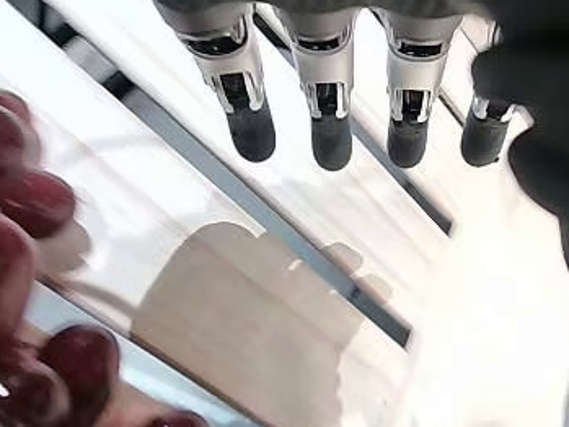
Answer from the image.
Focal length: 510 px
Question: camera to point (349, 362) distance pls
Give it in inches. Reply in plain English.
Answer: From the lens, point (349, 362) is about 8.2 inches away.

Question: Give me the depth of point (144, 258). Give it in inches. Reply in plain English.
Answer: Seen from the camera, point (144, 258) lies at a depth of 7.0 inches.

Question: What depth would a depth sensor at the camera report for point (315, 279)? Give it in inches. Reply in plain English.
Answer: Point (315, 279) lies at roughly 8.4 inches from the camera.

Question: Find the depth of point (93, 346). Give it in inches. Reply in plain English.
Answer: Point (93, 346) sits 5.2 inches from the camera.

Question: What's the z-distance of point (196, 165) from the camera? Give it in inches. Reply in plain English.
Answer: Point (196, 165) lies at roughly 7.8 inches from the camera.

